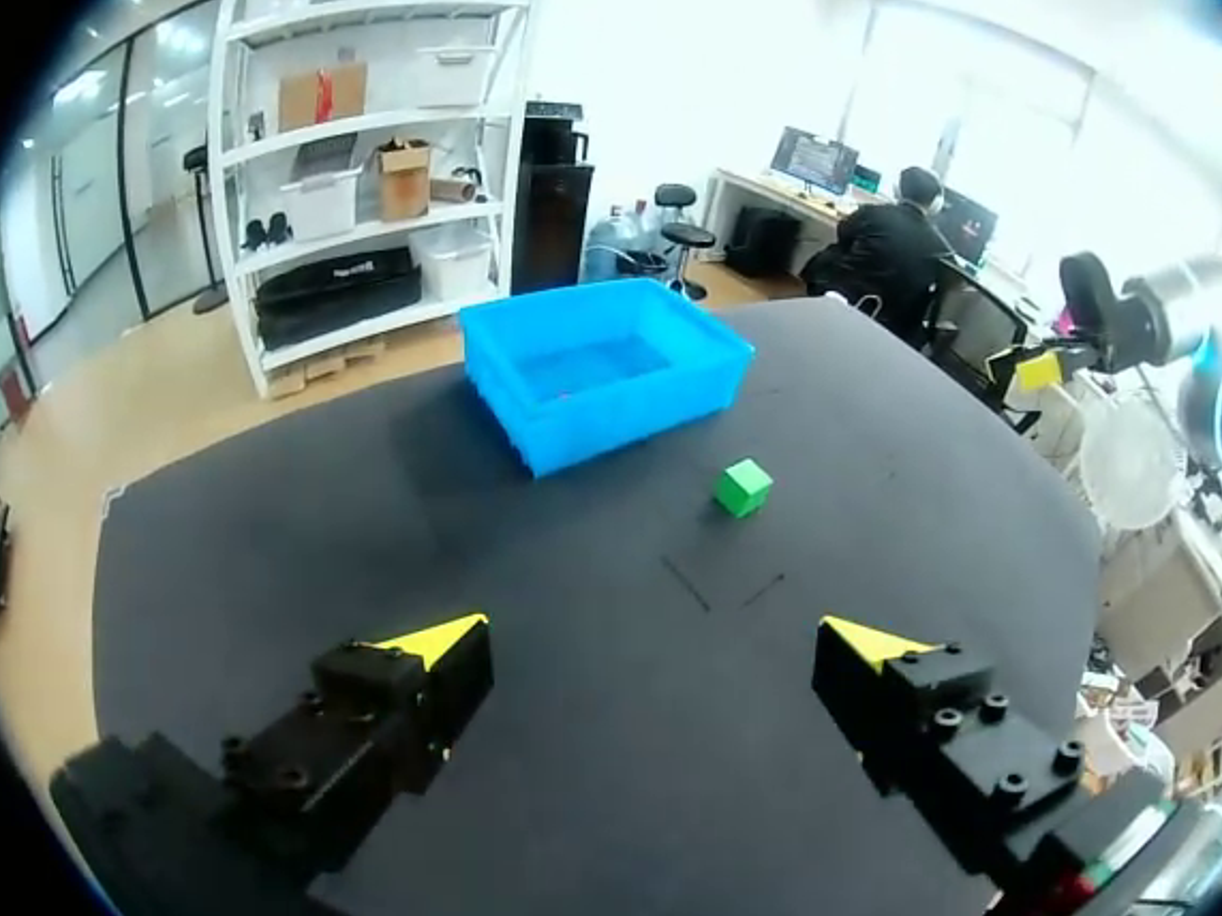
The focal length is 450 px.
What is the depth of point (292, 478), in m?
0.284
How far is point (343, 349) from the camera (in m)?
1.458
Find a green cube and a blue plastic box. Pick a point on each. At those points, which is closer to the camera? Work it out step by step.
Green cube: pixel (743, 486), depth ≈ 33.3 cm
Blue plastic box: pixel (585, 369), depth ≈ 44.8 cm
Compare the depths: 33.3 < 44.8
Answer: green cube
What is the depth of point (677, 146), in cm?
211.9
